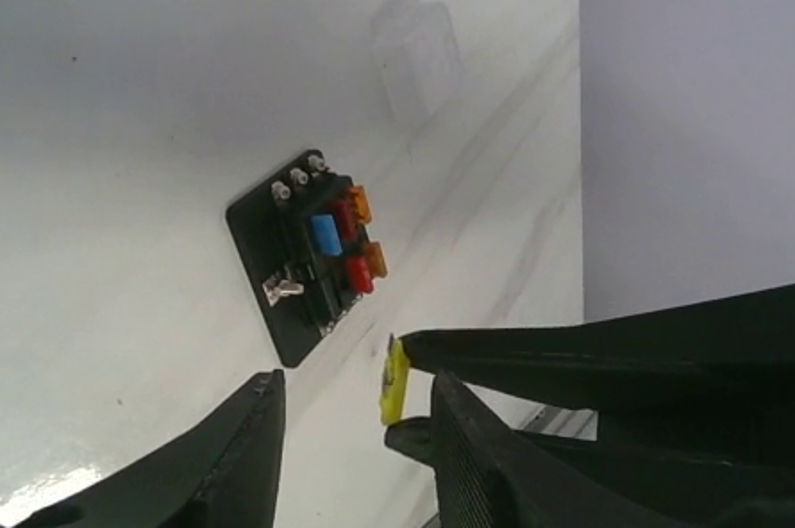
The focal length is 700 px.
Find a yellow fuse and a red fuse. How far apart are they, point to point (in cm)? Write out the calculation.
Yellow fuse: pixel (395, 377), depth ≈ 17.3 cm
Red fuse: pixel (359, 273), depth ≈ 33.5 cm
Offset in the image plane ≈ 3.2 cm
Depth offset = 33.5 − 17.3 = 16.2 cm
Distance = √(offset in the image plane² + depth offset²) = √(3.2² + 16.2²) = 16.5 cm
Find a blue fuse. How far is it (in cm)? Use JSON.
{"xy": [324, 225], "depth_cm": 31.3}
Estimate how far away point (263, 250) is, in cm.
31.2
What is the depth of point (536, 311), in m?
0.626
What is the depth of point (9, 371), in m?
0.221
